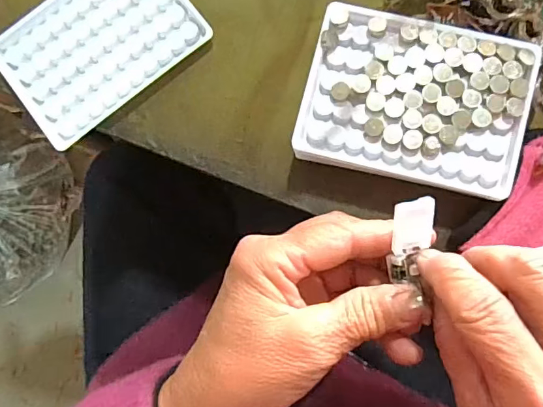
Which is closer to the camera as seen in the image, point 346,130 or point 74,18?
point 346,130

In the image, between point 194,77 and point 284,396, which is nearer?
point 284,396

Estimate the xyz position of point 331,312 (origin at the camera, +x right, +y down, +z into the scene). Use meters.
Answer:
(0.028, 0.050, 0.218)

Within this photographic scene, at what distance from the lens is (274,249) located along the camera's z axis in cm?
22.1

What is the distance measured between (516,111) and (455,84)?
0.04m

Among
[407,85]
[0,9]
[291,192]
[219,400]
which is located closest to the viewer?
[219,400]

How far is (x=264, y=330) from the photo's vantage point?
208mm

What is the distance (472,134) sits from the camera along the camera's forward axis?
10.74 inches

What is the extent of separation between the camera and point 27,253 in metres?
0.94

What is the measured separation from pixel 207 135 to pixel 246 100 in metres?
0.04

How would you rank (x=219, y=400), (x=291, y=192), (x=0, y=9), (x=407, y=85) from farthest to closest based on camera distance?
(x=0, y=9), (x=291, y=192), (x=407, y=85), (x=219, y=400)

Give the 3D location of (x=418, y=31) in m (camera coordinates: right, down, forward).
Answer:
(0.087, -0.102, 0.279)

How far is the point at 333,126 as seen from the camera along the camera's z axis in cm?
28.7

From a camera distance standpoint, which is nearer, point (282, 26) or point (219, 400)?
point (219, 400)

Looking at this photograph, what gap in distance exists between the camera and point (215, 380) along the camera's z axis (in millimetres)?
207

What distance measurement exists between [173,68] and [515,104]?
218 millimetres

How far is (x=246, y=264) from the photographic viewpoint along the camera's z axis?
0.22m

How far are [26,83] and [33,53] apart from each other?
22 millimetres

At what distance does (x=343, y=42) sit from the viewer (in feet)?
0.95

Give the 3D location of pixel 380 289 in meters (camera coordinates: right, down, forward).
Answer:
(0.052, 0.041, 0.225)

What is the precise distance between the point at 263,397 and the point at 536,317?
4.54 inches

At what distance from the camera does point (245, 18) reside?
0.33 metres

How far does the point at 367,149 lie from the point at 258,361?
0.14 meters
